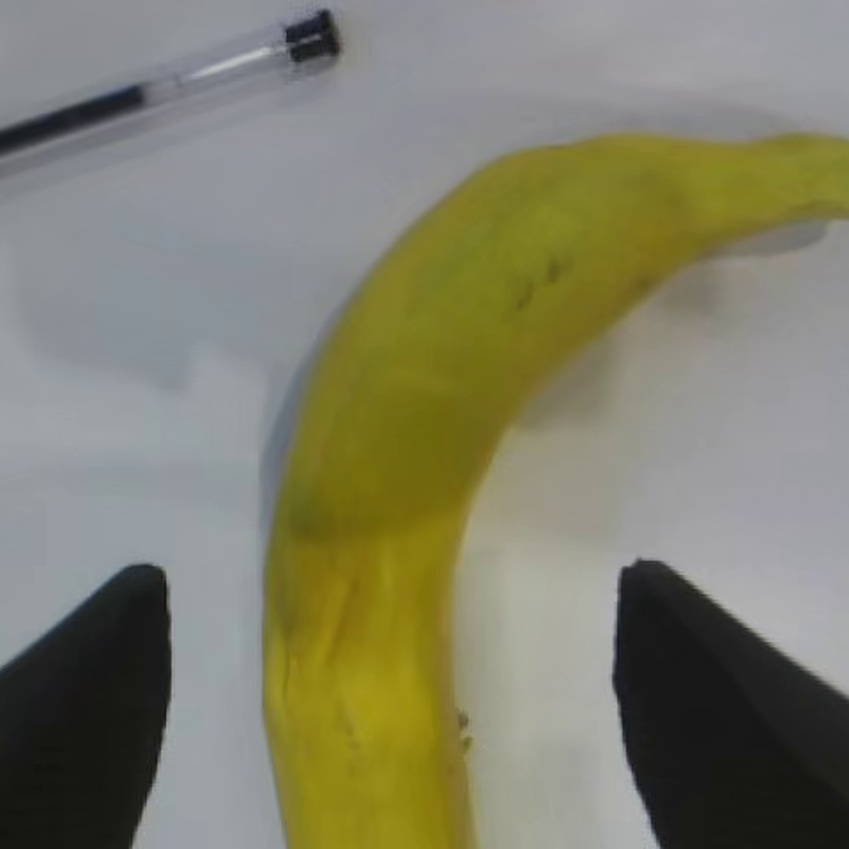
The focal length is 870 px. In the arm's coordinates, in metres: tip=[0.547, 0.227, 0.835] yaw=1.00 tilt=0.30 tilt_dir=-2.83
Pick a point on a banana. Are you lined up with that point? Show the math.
Banana: at (425, 427)
Spot straight below the gripper: (418, 568)
Offset right in the image ≈ 0.000 m
Offset up in the image ≈ 0.024 m
Image right, in the arm's axes = (cos(yaw), sin(yaw)) = (cos(1.00), sin(1.00)) = (0.540, 0.841)
Image up, in the arm's axes = (-sin(yaw), cos(yaw)) = (-0.841, 0.540)
Move = offset right · image right + offset up · image up = 0.000 · (0.540, 0.841) + 0.024 · (-0.841, 0.540) = (-0.020, 0.013) m
New position = tip + move = (0.547, 0.227) + (-0.020, 0.013) = (0.527, 0.240) m
Distance to move = √((-0.020)² + 0.013²) = 0.024 m
Lined up (within 0.02 m)? 0.024 ≥ 0.02, so no
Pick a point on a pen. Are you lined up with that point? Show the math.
Pen: at (71, 114)
Spot straight below the gripper: (418, 568)
Offset right in the image ≈ -0.077 m
Offset up in the image ≈ 0.076 m
Image right, in the arm's axes = (cos(yaw), sin(yaw)) = (cos(1.00), sin(1.00)) = (0.540, 0.841)
Image up, in the arm's axes = (-sin(yaw), cos(yaw)) = (-0.841, 0.540)
Move = offset right · image right + offset up · image up = -0.077 · (0.540, 0.841) + 0.076 · (-0.841, 0.540) = (-0.105, -0.024) m
New position = tip + move = (0.547, 0.227) + (-0.105, -0.024) = (0.442, 0.203) m
Distance to move = √((-0.105)² + (-0.024)²) = 0.108 m
Lined up (within 0.02 m)? 0.108 ≥ 0.02, so no
